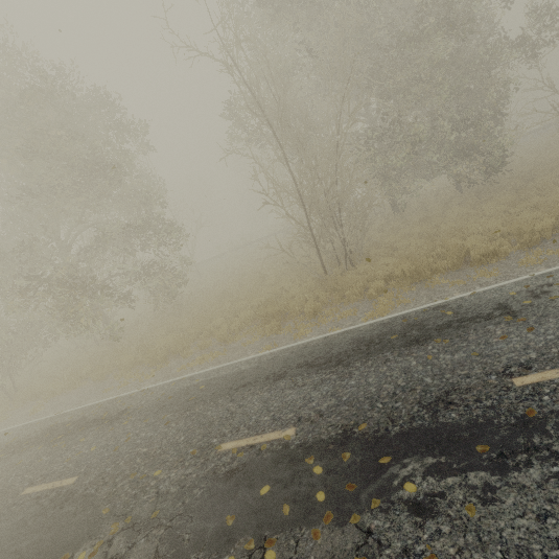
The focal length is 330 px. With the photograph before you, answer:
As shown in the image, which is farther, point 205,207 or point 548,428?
point 205,207

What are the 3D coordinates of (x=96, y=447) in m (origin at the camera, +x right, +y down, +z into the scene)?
(-4.33, 3.97, 8.33)

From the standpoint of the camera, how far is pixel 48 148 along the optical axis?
13.2 meters

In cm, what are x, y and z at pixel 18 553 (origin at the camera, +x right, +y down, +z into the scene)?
(-435, 455, 601)

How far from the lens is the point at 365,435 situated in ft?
17.0

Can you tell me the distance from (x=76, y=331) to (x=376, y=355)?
14511mm

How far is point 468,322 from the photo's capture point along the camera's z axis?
6.85 m

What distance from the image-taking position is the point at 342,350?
793cm

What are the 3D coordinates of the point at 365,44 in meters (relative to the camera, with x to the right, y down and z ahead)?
(4.12, -11.29, 15.24)

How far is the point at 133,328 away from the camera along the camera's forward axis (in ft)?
64.4

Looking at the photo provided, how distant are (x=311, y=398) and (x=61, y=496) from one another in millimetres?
5338

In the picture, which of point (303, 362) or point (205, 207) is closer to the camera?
point (303, 362)

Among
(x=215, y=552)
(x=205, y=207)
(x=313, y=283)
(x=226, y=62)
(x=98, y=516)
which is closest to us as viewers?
(x=215, y=552)

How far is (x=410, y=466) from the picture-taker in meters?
4.39

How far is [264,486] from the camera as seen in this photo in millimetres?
5067

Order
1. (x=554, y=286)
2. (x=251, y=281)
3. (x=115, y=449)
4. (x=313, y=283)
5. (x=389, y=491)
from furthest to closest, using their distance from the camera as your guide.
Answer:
(x=251, y=281) → (x=313, y=283) → (x=115, y=449) → (x=554, y=286) → (x=389, y=491)

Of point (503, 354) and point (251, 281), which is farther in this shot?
point (251, 281)

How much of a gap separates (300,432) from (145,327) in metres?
16.3

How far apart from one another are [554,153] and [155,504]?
24942mm

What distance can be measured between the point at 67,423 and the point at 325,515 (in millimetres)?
9637

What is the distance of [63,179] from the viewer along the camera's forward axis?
14.1 metres

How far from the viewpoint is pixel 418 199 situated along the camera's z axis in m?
22.5

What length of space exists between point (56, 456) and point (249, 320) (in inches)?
270
